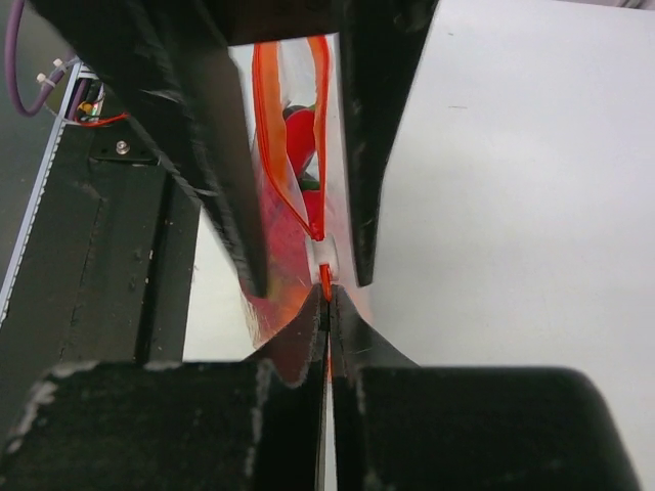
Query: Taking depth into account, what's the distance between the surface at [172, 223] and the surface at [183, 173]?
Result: 35.1 cm
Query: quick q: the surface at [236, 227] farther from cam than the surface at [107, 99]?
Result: no
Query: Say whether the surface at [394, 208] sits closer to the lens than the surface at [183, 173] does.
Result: no
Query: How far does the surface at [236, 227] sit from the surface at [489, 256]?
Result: 39.4 cm
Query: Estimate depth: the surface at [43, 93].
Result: 46.6 cm
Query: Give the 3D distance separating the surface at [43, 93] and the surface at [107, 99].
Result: 7.4 cm
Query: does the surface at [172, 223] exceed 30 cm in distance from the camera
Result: yes
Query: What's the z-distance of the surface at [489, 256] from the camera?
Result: 45.1 cm
